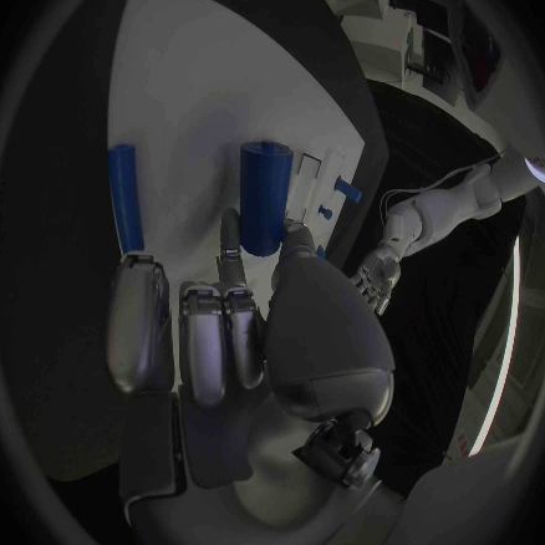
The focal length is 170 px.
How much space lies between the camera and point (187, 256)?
0.127m

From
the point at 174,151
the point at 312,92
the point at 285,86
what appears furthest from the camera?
the point at 312,92

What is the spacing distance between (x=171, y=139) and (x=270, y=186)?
0.065 meters

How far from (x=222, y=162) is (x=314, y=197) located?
15.4 centimetres

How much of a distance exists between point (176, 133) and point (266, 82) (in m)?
0.076

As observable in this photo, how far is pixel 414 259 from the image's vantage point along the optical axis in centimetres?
61.3

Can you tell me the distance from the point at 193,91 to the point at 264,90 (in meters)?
0.057

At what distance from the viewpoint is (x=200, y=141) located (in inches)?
3.53

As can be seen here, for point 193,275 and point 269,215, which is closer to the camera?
point 269,215

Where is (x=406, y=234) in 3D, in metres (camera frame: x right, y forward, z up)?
(0.341, 0.345, 0.074)

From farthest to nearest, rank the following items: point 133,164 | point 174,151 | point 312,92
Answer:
point 312,92 → point 174,151 → point 133,164

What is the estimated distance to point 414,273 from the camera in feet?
2.024

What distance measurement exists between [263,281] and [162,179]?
0.167 meters

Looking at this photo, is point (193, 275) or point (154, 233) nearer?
point (154, 233)

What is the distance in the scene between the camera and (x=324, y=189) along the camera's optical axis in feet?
0.759

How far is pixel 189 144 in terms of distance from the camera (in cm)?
8.6

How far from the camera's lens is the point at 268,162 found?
0.085m

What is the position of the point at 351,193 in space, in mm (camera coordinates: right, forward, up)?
(124, 235, 98)

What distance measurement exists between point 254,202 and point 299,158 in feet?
0.257

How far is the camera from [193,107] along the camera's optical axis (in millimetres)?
74

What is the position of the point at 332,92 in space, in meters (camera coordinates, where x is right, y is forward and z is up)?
(0.075, 0.148, 0.171)

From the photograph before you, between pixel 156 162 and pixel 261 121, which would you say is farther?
pixel 261 121

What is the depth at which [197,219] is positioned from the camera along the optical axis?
11.8cm
